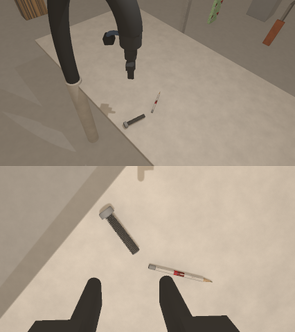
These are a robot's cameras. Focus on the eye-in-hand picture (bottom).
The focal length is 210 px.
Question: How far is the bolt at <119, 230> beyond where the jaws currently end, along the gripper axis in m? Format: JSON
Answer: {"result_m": 0.297}

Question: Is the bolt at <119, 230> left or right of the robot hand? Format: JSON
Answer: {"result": "left"}

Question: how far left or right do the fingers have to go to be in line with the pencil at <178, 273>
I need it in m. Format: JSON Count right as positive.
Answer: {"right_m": 0.108}

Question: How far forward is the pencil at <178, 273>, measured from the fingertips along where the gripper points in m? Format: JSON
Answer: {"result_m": 0.311}

